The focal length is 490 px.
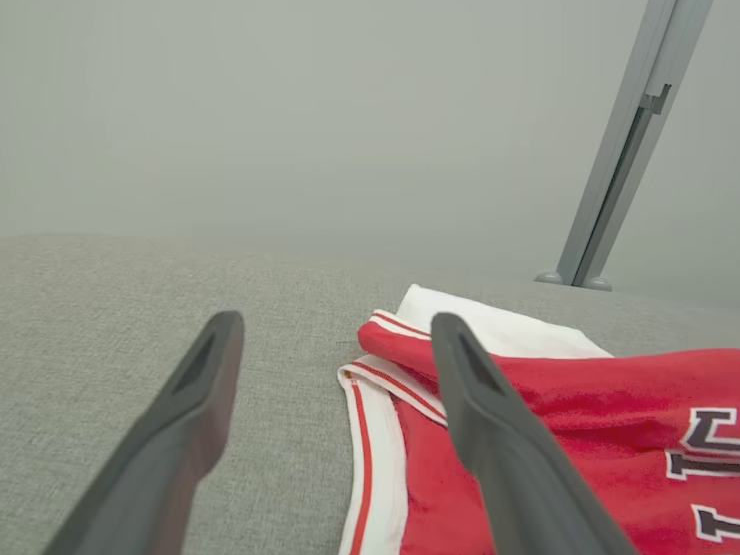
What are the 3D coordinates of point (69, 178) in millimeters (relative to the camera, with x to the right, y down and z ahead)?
(-436, -144, 693)

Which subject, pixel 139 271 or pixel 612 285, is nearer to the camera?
pixel 139 271

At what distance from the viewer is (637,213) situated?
65.8 centimetres

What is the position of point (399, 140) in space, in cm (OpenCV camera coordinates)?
(3.8, -17.5, 63.2)

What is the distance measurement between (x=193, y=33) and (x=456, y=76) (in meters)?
0.32

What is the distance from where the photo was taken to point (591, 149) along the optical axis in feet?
2.04

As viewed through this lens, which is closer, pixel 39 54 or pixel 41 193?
pixel 39 54

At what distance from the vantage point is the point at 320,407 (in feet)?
0.80

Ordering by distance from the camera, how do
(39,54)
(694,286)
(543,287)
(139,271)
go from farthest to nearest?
1. (694,286)
2. (39,54)
3. (543,287)
4. (139,271)

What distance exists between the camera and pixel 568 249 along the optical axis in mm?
688

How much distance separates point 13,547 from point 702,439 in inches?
11.26

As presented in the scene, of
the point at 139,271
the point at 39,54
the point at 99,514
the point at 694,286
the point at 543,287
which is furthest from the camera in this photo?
the point at 694,286

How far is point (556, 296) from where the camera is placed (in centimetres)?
38.8

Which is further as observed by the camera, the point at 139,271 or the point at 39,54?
the point at 39,54

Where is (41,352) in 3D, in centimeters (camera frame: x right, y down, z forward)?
(-18.3, 4.2, 26.1)

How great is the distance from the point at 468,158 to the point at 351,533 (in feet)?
1.75

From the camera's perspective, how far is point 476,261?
0.70 meters

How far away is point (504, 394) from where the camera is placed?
0.08 m

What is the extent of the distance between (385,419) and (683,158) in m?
0.58

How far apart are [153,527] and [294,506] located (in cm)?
14.6

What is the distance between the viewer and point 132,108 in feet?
2.09

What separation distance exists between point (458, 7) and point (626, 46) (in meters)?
0.20

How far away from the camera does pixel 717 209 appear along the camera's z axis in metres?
0.65
